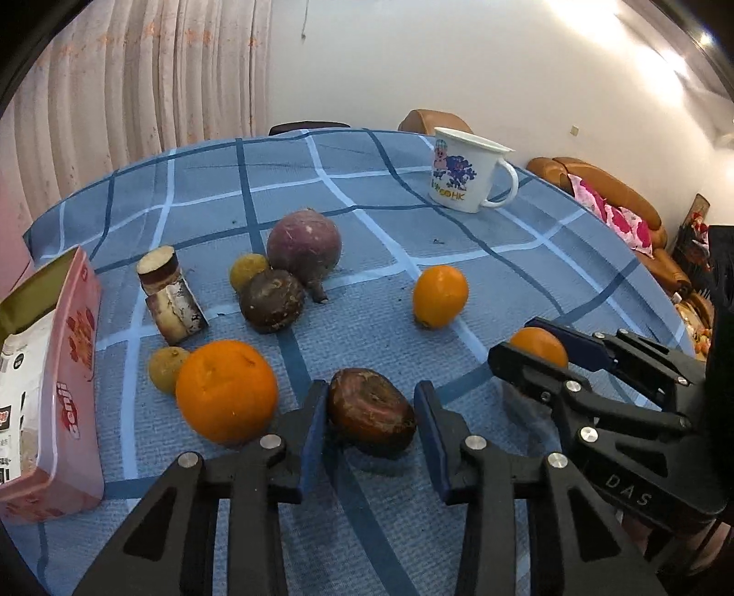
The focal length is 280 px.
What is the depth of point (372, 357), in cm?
15.5
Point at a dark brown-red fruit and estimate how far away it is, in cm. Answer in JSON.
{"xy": [370, 412], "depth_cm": 10.1}
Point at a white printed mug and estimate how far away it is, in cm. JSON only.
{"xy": [462, 169], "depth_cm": 28.2}
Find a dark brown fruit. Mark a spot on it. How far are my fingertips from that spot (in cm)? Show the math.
Where the fingertips would meet: pixel (369, 389), depth ≈ 13.1 cm
Dark brown fruit: pixel (271, 300), depth ≈ 14.7 cm
Ahead = object depth - fingertip depth = 14.7 - 13.1 = 1.6 cm
Right of the fingertips ≈ -5.3 cm
Down from the fingertips ≈ -4.3 cm
Total distance = √(ahead² + right² + down²) = √(1.6² + (-5.3)² + (-4.3)²) = 7.0 cm
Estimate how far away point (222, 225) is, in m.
0.240
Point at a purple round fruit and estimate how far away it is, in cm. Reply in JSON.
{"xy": [303, 245], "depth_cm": 15.8}
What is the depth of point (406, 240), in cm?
24.2
